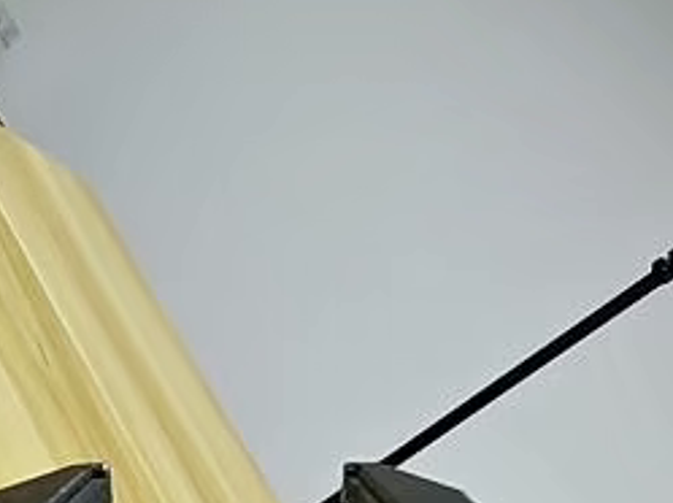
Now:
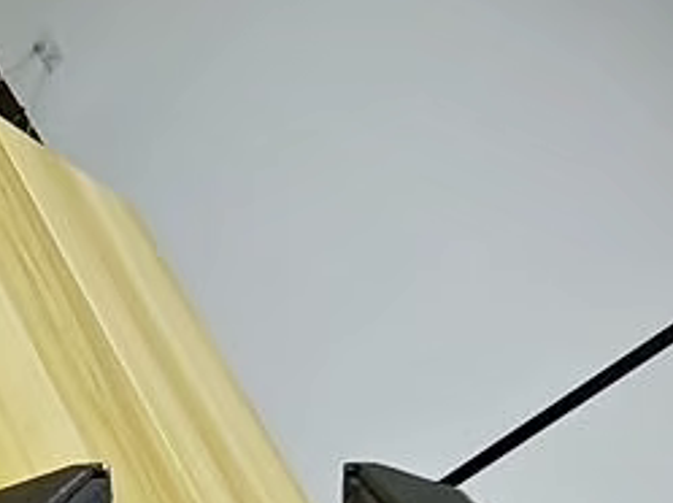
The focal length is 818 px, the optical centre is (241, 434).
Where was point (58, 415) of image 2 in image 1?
[4, 388]
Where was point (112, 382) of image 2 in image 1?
[60, 357]
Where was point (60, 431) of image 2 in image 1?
[6, 405]
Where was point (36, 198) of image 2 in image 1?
out of view
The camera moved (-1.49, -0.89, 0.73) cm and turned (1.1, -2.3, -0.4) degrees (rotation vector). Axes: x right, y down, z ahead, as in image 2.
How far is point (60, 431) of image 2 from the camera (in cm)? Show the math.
Match in image 1: (6, 405)
Lens distortion: small
Without the rotation = (6, 405) rotated by (-1.1, 2.3, 0.4) degrees = (41, 419)
Shift in x = 41 - 60 = -19 px
Pixels from centre = 41 - 241 = -200 px
Depth = (focal length * move right - pixels from centre * move ahead) / shift = (818 * (-1.49) - (-200) * 0.73) / (-19) = (-1218.82 - (-146)) / (-19) = -1072.82 / (-19) = 56.5 cm
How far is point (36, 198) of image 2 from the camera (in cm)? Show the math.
Match in image 1: out of view, so can't triangulate
Depth by eye: about 76.7 cm
